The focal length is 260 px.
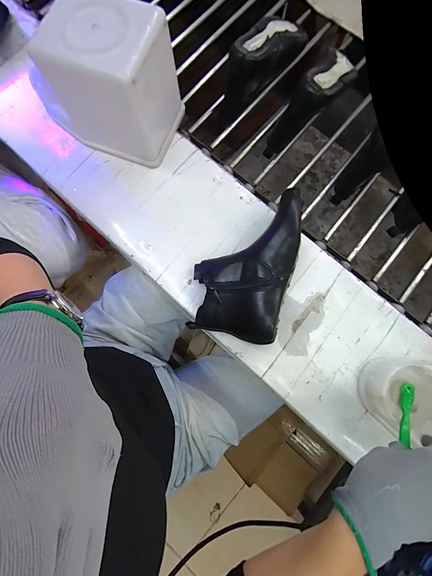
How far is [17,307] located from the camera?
0.474ft

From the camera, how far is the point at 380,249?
65.1 cm

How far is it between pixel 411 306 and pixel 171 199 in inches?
24.18

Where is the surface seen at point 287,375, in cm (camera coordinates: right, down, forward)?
(11.3, 13.9, 41.1)

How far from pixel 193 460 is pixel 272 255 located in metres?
0.380

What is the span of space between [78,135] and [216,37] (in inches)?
15.80

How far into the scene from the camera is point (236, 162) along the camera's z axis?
522 mm

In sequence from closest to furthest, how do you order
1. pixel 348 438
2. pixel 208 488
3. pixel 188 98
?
pixel 348 438, pixel 188 98, pixel 208 488

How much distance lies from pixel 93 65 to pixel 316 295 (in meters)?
0.451

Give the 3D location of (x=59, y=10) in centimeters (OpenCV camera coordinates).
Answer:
(-20.9, -37.0, 34.7)

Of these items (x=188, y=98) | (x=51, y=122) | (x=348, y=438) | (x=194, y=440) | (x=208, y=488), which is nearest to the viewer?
(x=348, y=438)

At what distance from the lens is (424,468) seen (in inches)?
9.82

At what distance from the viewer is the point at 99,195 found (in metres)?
0.474

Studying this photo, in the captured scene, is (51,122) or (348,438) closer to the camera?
(348,438)

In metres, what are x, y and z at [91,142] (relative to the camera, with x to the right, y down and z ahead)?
(-0.225, -0.264, 0.471)

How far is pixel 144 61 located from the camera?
0.339m

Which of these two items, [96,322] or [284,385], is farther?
[96,322]

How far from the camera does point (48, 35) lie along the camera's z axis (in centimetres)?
34.3

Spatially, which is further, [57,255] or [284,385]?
[57,255]

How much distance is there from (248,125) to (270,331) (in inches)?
16.94

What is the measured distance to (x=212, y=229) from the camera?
1.501 ft

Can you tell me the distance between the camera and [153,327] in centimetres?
51.0

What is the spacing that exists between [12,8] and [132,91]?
534 mm
